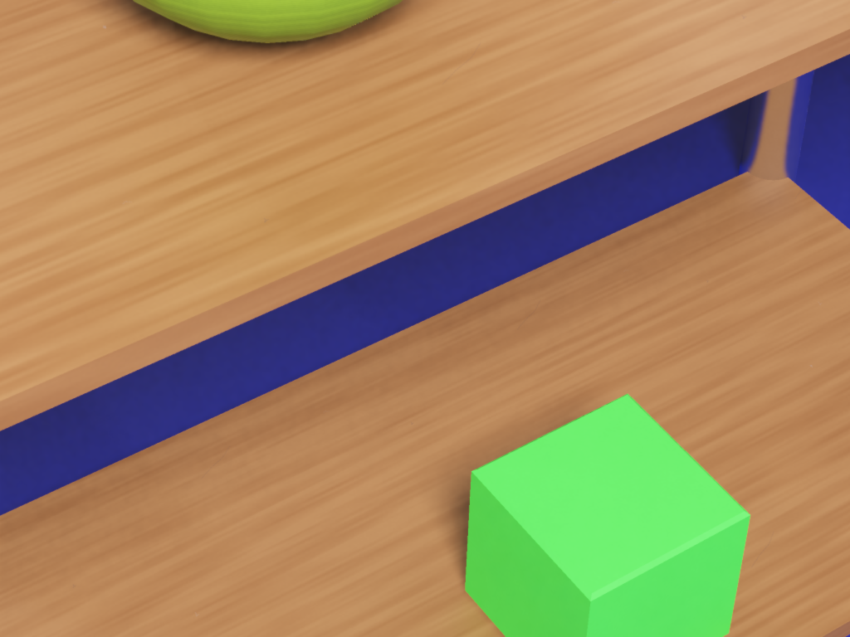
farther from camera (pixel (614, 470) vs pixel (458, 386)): pixel (458, 386)
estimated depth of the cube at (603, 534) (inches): 22
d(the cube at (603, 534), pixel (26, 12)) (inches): 8
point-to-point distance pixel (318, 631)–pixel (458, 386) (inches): 4
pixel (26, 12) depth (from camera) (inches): 17
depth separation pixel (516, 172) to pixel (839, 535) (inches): 9
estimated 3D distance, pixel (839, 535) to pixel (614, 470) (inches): 3
